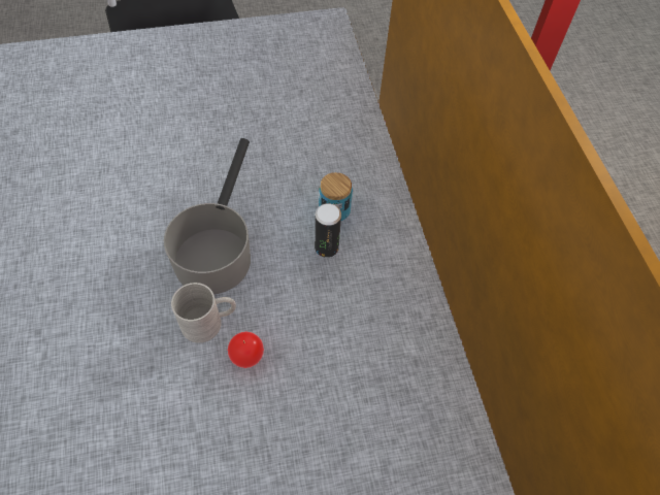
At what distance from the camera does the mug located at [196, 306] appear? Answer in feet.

4.1

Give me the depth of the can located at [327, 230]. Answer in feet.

4.0

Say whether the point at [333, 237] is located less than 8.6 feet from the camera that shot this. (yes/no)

Yes

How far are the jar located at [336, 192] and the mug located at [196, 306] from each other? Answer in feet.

1.2

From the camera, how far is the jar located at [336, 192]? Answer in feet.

4.3

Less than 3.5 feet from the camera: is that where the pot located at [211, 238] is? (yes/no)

No

